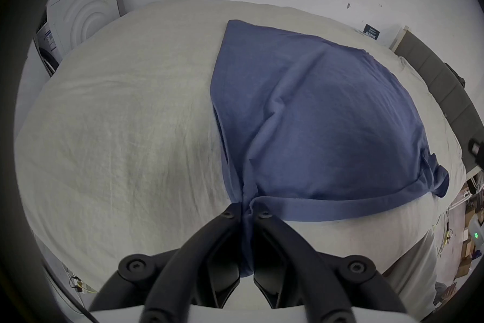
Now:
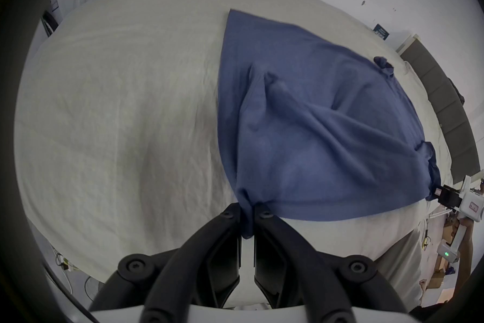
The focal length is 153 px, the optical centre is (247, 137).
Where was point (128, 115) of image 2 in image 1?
[118, 165]
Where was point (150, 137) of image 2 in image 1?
[135, 184]
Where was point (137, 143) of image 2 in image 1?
[126, 188]
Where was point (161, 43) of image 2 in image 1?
[142, 95]
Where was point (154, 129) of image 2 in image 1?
[138, 177]
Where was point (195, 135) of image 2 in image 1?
[168, 181]
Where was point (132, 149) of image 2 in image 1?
[123, 193]
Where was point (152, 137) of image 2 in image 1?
[137, 184]
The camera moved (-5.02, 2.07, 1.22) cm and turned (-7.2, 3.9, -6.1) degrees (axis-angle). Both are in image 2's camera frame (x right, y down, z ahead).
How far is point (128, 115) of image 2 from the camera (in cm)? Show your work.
In image 1: (118, 165)
Lens distortion: too large to triangulate
Depth by eye ~ 11.8 cm
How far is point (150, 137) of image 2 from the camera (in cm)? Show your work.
In image 1: (135, 184)
Lens distortion: too large to triangulate
Depth by eye ~ 11.7 cm
